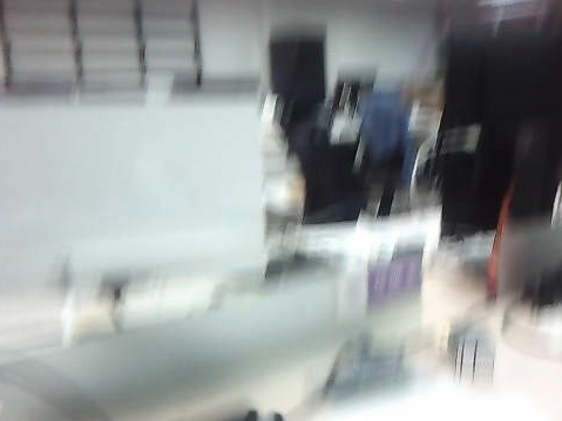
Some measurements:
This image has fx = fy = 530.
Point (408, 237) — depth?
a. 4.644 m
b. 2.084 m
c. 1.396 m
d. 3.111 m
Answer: c.
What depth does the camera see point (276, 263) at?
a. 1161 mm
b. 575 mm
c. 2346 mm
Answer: a.
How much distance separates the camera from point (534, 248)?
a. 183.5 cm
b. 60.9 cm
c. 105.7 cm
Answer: c.
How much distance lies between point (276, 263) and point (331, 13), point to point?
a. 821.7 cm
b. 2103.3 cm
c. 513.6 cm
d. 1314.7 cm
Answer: c.
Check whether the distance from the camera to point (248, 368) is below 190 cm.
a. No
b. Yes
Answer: b.
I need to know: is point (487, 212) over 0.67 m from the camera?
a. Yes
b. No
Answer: a.
